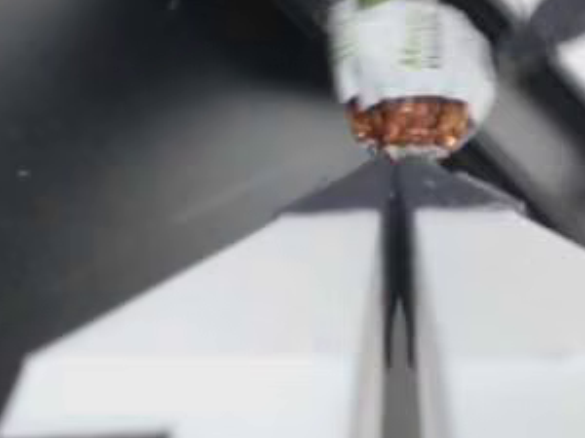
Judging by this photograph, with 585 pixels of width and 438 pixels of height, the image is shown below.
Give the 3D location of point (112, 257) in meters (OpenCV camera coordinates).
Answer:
(-0.062, 0.013, 0.442)

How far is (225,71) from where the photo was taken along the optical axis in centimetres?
55.3

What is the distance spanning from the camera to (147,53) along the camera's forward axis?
520 millimetres

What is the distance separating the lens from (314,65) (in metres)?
0.613

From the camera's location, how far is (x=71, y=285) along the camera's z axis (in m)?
0.422

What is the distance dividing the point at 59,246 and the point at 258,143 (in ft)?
0.451

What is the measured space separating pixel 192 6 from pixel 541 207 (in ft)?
0.768

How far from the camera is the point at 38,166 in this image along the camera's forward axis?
1.445 ft

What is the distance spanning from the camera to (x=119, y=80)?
49.8cm

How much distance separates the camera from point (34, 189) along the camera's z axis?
433 millimetres

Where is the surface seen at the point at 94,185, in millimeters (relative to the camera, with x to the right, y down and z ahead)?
(-71, -12, 456)

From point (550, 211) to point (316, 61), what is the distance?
0.542 ft

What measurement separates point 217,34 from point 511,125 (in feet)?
0.795

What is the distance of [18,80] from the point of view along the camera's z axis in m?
0.457

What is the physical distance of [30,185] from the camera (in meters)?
0.433

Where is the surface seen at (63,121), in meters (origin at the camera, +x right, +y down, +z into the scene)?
(-0.083, -0.036, 0.462)
